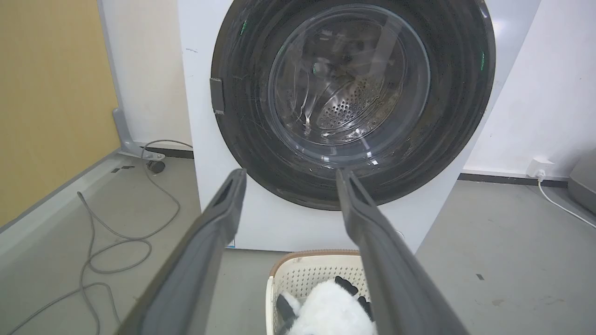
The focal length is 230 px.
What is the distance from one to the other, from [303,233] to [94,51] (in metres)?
0.971

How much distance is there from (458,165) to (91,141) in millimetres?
1177

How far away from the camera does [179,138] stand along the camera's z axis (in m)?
1.064

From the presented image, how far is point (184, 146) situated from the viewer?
107.5 cm

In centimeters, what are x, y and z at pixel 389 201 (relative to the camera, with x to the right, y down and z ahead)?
(21.1, 9.1, 51.7)

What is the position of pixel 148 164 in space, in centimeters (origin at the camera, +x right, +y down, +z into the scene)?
(-65.1, 1.5, 98.5)

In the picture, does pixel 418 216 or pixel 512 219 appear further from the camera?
pixel 512 219

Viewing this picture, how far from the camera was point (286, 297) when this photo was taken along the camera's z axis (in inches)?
20.46

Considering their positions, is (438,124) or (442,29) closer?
(442,29)

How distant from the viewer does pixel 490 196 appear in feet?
3.402

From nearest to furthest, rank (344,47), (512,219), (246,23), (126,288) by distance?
(246,23)
(344,47)
(126,288)
(512,219)

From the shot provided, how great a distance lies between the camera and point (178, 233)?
0.705 m

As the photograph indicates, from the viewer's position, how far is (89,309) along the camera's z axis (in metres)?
0.494

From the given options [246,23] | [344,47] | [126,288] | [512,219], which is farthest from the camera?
[512,219]

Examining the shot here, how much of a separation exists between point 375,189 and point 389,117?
0.163 m

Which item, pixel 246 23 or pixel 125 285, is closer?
pixel 246 23

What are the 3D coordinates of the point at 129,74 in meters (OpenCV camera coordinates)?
(-0.693, -0.362, 0.915)

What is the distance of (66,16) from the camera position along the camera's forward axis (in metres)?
0.658

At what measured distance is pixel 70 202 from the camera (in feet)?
2.508

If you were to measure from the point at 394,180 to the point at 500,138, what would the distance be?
933 mm

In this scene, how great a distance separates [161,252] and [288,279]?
39.0 centimetres

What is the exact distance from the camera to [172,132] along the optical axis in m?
1.050

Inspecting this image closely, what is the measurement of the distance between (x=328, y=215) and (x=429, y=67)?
391 mm
